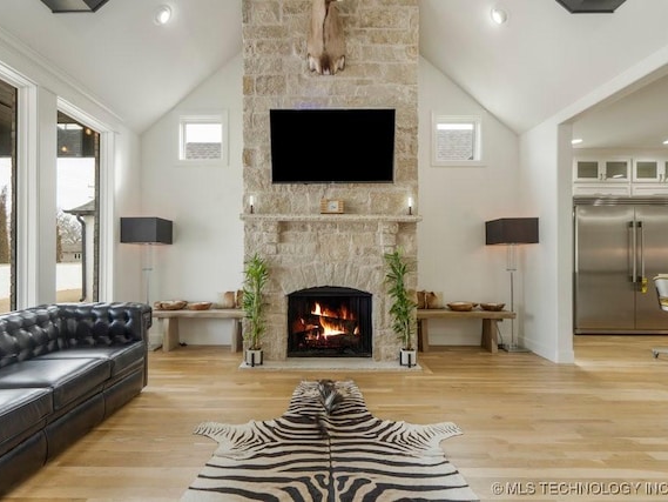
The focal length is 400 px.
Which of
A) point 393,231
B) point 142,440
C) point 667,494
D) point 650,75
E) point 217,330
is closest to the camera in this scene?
point 667,494

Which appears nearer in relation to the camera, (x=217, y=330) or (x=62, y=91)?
(x=62, y=91)

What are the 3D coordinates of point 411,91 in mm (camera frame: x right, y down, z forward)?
(874, -1805, 4560)

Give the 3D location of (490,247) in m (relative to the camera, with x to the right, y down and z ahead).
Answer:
(2.12, -0.05, 5.50)

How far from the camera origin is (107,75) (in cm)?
416

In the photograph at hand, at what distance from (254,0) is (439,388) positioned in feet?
14.9

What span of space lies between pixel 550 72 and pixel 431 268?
2.63 m

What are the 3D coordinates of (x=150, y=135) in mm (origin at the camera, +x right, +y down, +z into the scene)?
(-2493, -1565, 5451)

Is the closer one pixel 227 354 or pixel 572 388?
pixel 572 388

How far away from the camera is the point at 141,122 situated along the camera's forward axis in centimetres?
523

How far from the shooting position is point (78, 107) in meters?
4.11

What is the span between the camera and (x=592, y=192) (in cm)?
623

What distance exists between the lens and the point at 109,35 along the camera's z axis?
373 cm

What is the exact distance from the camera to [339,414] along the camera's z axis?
9.96 ft

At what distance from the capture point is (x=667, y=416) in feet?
10.1

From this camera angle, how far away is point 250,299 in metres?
4.35

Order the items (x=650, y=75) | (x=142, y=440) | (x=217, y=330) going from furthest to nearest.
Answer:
(x=217, y=330), (x=650, y=75), (x=142, y=440)

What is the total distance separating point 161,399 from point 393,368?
2.25 m

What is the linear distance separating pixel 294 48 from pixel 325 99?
2.19ft

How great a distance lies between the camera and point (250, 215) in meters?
4.39

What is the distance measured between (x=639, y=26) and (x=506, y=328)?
3.68 m

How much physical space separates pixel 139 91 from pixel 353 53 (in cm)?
254
